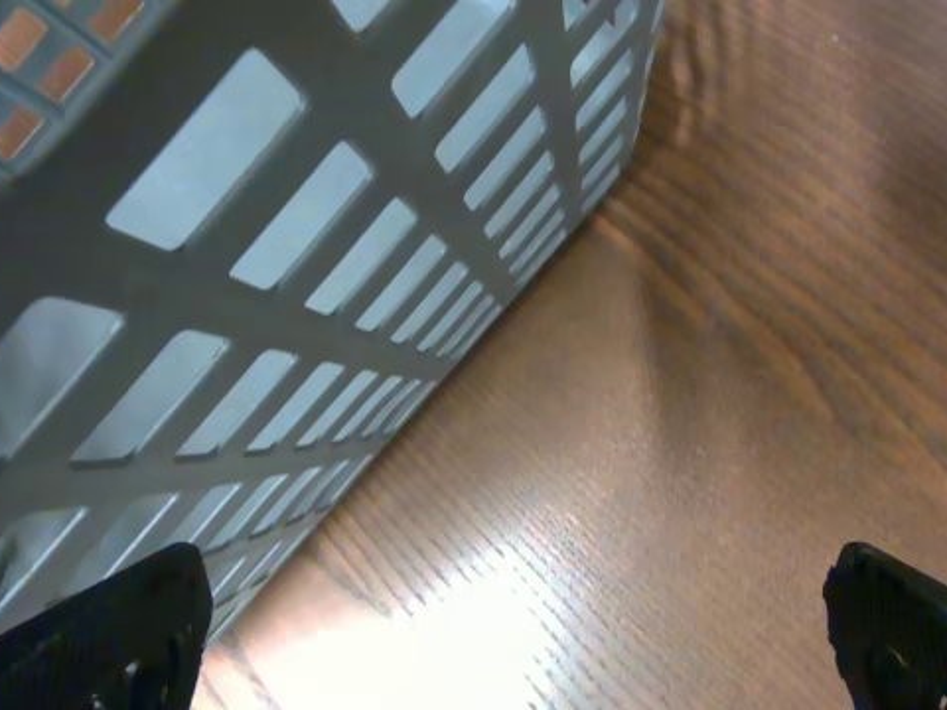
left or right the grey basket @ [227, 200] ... Left
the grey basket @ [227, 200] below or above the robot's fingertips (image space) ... Above
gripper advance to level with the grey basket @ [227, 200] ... 0.012 m
